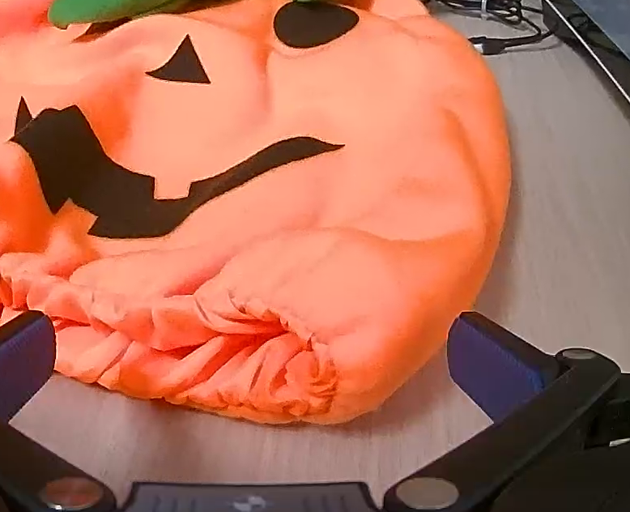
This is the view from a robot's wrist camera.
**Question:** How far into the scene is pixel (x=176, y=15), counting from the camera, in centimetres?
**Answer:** approx. 29.2 cm

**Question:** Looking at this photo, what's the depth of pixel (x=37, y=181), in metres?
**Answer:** approx. 0.199 m

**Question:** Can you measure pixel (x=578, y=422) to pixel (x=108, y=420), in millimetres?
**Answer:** approx. 151 mm

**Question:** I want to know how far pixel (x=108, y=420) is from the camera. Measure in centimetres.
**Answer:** approx. 18.8 cm

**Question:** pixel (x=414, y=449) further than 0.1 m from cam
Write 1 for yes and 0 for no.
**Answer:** 1

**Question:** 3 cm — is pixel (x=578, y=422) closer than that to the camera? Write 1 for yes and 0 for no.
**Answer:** 0

